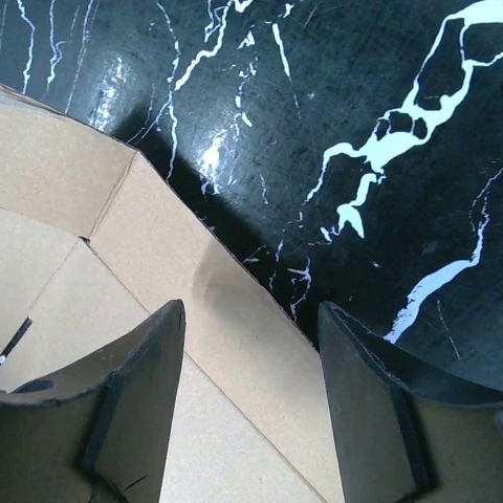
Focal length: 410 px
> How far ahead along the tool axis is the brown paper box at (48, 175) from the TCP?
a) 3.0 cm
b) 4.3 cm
b)
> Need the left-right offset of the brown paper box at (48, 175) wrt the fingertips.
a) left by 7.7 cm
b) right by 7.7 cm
a)
